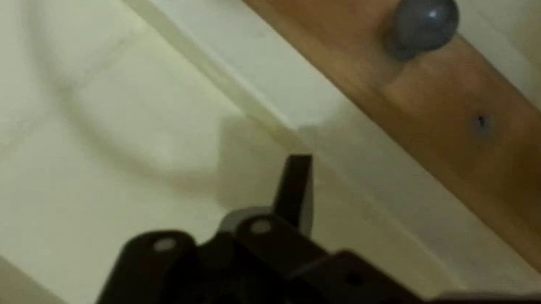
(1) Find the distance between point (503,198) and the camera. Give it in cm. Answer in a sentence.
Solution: It's 17.6 cm away.
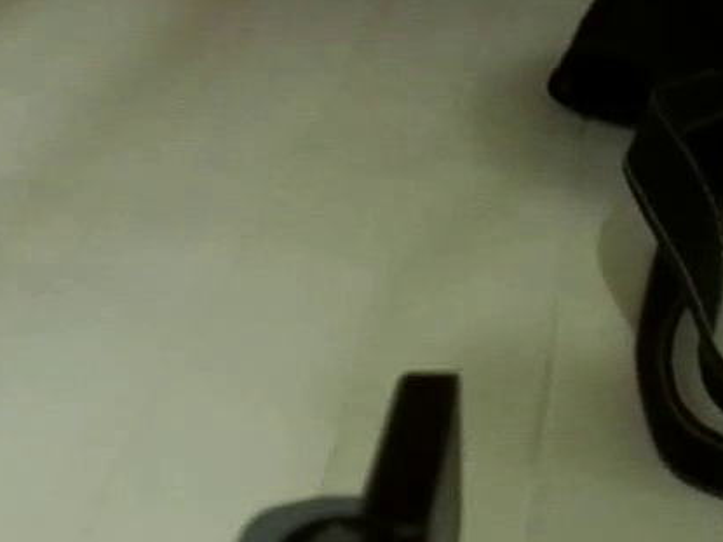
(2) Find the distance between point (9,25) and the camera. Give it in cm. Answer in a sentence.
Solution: It's 96.0 cm away.
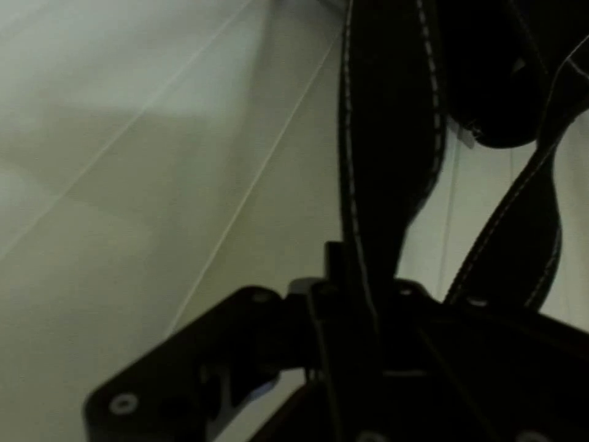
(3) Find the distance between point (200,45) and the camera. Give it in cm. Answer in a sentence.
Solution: It's 33.3 cm away.
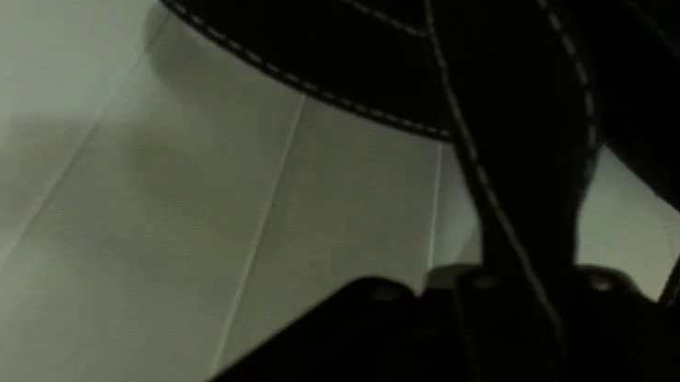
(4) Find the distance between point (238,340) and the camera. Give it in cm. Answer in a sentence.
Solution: It's 26.7 cm away.
